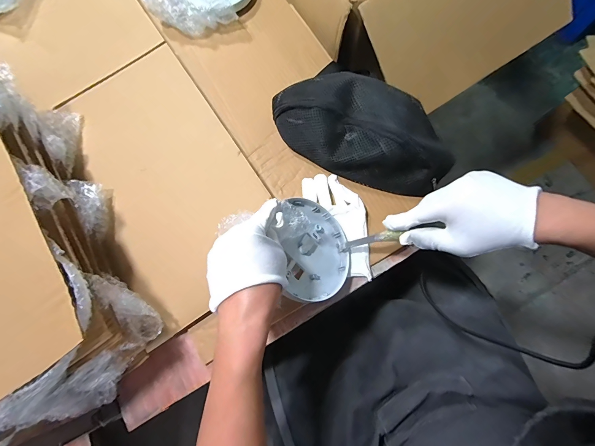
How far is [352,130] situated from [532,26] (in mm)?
461

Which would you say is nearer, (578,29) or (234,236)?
(234,236)

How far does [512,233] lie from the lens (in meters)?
0.275

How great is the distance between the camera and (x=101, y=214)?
16.76 inches

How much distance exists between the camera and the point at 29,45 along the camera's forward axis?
0.528 m

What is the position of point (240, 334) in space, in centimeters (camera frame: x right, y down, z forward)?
(-5.3, 10.4, 27.3)

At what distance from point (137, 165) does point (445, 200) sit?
0.441m

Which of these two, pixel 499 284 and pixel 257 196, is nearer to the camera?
pixel 257 196

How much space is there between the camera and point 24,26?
53.3 centimetres

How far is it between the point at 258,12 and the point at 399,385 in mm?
675

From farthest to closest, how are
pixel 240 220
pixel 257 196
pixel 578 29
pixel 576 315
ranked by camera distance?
pixel 578 29 > pixel 576 315 > pixel 257 196 > pixel 240 220

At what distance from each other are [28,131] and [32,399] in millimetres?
325

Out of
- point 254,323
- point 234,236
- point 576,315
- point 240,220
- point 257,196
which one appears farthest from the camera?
point 576,315

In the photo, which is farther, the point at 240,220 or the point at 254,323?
the point at 240,220

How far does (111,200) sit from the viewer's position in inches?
17.63

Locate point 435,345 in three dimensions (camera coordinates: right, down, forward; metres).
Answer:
(0.211, 0.186, 0.441)

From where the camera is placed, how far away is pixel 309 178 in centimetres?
45.3

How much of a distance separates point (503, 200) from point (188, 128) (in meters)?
0.440

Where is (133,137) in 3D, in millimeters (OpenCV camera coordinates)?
(-259, -136, 477)

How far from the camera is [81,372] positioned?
1.048 ft

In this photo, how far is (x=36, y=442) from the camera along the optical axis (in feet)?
0.898

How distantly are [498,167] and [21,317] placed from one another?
144.8 cm

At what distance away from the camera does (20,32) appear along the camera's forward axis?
1.741 ft
